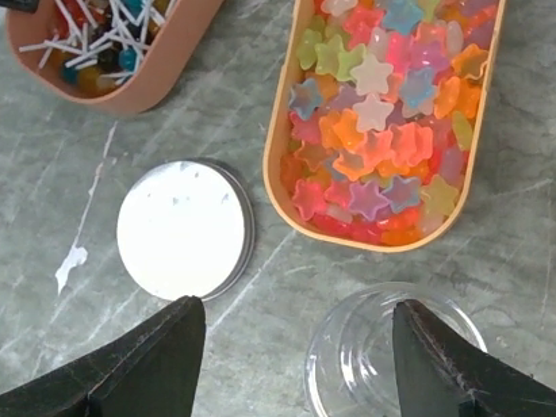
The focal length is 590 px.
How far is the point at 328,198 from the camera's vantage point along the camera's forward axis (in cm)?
30.6

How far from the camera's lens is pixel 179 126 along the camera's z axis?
0.366m

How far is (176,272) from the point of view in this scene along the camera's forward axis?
0.345 meters

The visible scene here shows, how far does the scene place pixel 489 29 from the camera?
29.0 centimetres

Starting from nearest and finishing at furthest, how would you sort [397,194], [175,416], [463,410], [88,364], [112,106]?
[463,410] < [88,364] < [175,416] < [397,194] < [112,106]

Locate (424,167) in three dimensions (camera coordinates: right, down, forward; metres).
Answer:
(0.074, -0.021, 0.293)

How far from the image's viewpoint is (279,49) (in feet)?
1.143

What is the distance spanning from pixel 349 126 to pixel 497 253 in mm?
102

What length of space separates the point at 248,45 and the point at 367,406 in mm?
219

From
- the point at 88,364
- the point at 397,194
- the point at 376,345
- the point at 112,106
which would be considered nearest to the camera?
the point at 88,364

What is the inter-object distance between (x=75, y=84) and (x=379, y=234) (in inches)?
8.17

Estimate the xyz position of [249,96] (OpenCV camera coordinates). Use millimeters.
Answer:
(-16, -65, 352)

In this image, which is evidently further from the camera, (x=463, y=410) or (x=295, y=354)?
(x=295, y=354)

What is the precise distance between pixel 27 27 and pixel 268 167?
0.183 metres

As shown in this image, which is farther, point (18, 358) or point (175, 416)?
point (18, 358)

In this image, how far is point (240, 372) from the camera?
34.0 centimetres

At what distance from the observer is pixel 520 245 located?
29.6 centimetres

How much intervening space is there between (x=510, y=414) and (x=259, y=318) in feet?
0.908

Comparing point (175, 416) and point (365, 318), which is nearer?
point (175, 416)

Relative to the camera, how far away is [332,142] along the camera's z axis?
304 mm

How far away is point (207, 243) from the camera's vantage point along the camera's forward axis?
0.340m

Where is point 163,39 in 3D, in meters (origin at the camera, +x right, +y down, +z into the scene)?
(-0.061, -0.091, 0.326)

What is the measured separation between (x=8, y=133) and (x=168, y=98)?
0.119 meters
